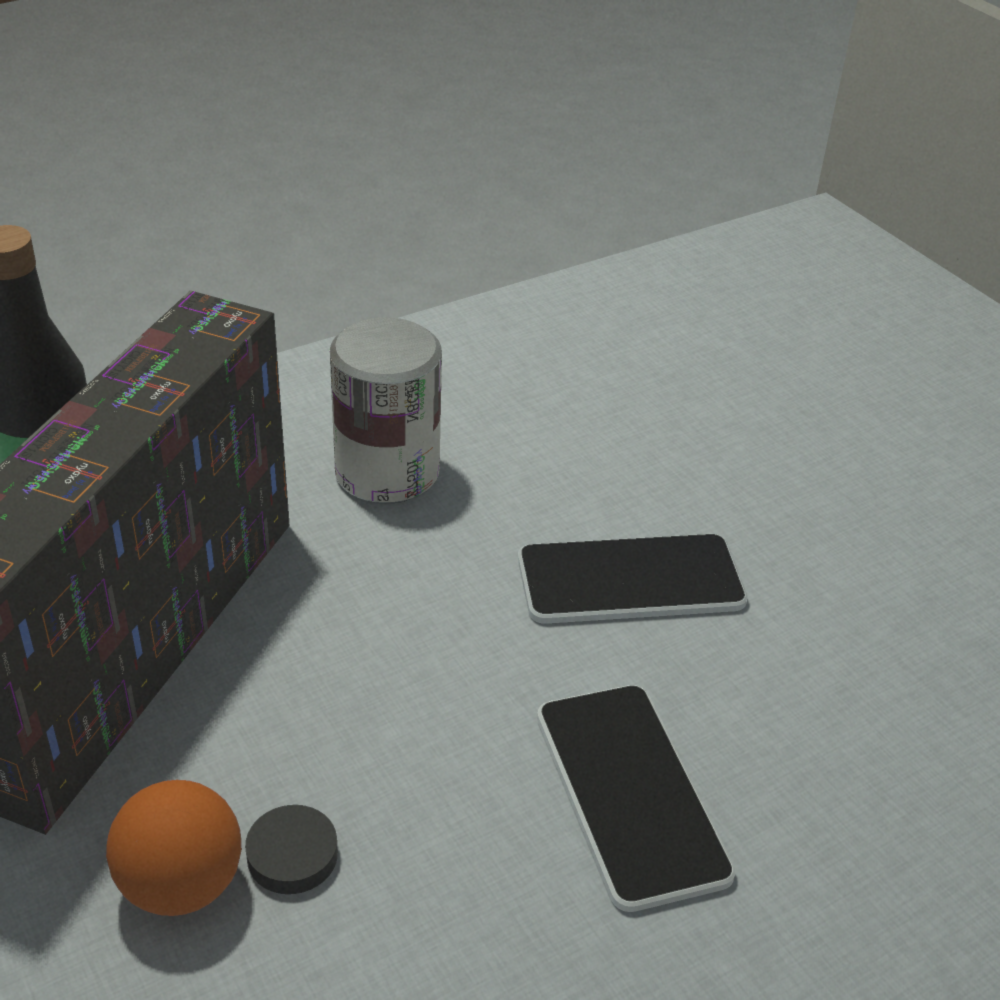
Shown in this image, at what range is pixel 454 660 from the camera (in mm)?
850

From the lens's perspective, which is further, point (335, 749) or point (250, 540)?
point (250, 540)

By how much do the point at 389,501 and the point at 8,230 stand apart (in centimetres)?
30.9

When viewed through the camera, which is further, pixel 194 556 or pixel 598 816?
pixel 194 556

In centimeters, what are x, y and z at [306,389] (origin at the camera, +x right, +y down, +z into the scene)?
(-14.8, -8.4, 105.4)

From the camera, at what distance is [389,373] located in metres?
0.887

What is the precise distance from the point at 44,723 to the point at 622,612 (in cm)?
35.7

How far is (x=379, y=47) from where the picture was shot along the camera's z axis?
11.123 feet

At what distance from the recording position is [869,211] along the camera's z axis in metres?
1.291

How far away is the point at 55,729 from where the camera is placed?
2.359ft

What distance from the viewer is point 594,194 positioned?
287.0 cm

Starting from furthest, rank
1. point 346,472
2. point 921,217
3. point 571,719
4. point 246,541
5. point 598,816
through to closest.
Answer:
1. point 921,217
2. point 346,472
3. point 246,541
4. point 571,719
5. point 598,816

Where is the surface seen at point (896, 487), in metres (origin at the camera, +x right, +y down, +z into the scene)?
(0.286, -0.009, 0.996)

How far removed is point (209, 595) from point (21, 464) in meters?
0.174

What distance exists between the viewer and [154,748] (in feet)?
2.585

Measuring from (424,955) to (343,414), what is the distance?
36.7 centimetres

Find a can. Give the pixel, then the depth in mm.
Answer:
[386,409], 900 mm

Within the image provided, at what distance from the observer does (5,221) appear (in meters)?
2.682
